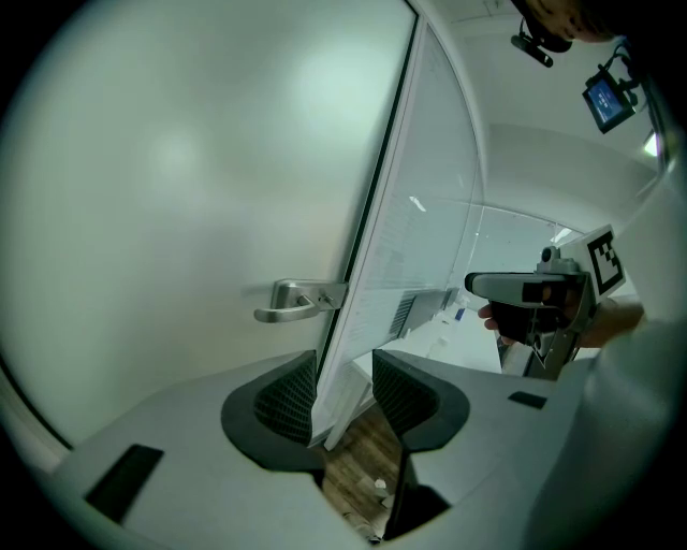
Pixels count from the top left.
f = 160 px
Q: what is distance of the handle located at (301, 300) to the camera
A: Roughly 0.320 m.
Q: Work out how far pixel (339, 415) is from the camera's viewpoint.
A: Roughly 0.642 m.
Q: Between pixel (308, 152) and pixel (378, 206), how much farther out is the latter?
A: Roughly 0.134 m.
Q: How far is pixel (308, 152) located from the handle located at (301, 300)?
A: Roughly 0.280 m.
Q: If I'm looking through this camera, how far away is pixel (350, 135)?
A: Roughly 0.276 m.
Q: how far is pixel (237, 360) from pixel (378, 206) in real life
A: Roughly 0.480 m.
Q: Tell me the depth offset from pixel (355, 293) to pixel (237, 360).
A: Roughly -0.138 m.
